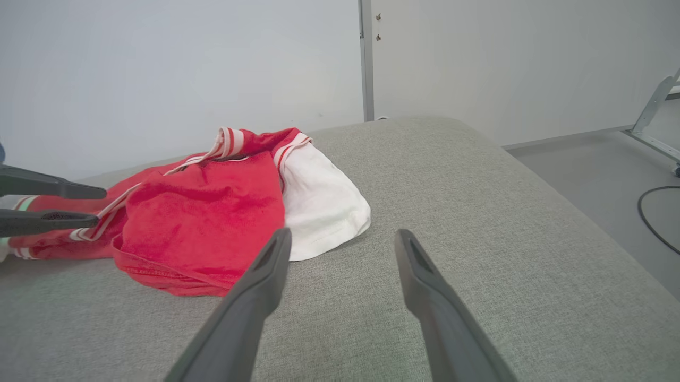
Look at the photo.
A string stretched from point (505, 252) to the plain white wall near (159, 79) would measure 61cm.
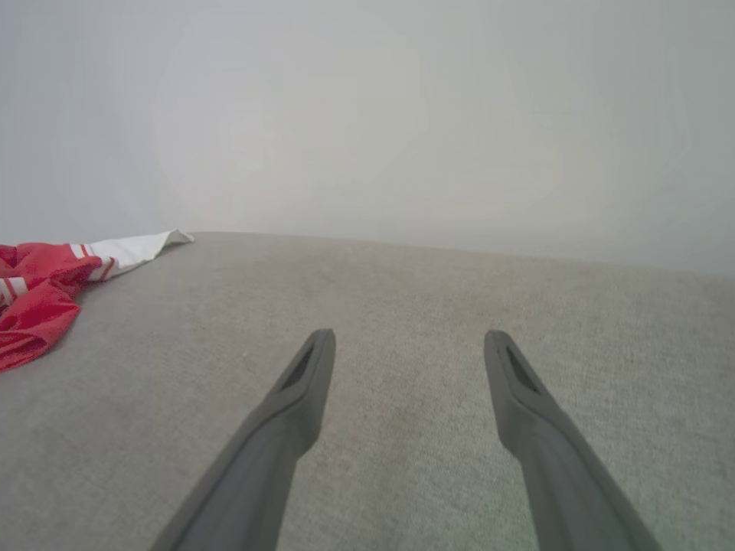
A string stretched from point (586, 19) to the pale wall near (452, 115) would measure 15cm.
